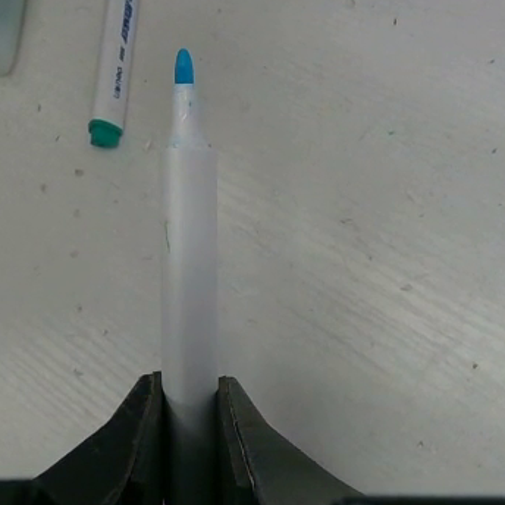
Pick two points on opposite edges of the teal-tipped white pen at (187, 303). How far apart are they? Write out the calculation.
True span ~ 1.1 cm
Opposite edges: (162, 303), (216, 303)
Span in pixels = 216 - 162 = 54 px
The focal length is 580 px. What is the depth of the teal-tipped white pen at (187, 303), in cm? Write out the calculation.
Depth = focal length * true span / span in pixels = 580 * 1.1 / 54 = 11.8 cm
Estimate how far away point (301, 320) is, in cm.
19.6
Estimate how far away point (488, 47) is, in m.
0.193
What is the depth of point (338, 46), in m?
0.205
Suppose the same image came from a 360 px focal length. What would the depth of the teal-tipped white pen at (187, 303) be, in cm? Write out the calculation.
Depth = focal length * true span / span in pixels = 360 * 1.1 / 54 = 7.3 cm
